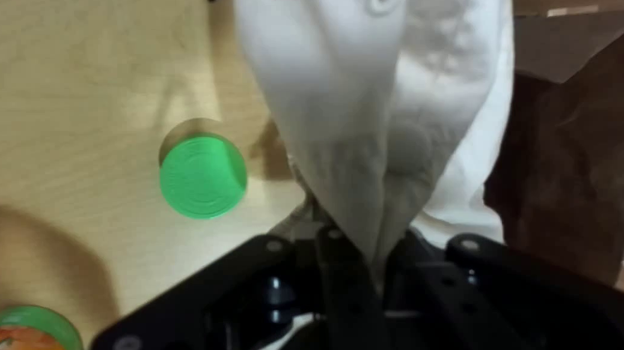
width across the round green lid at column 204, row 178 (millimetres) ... 68
